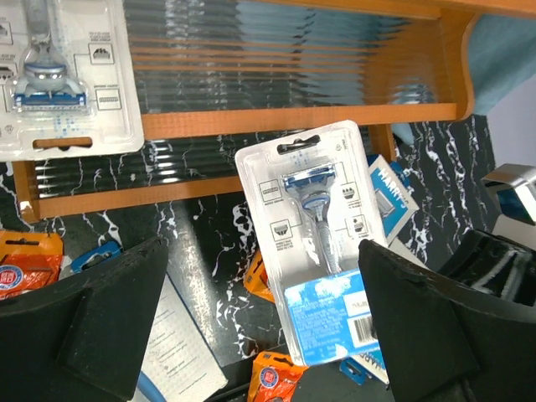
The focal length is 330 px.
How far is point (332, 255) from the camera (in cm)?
26.0
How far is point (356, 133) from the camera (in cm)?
25.9
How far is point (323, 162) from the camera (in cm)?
26.2
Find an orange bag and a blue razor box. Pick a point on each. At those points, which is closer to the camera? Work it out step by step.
Orange bag: at (276, 377), depth ~ 41.8 cm
Blue razor box: at (328, 307), depth ~ 26.0 cm
Comparison: 26.0 < 41.8
Closer to the camera: blue razor box
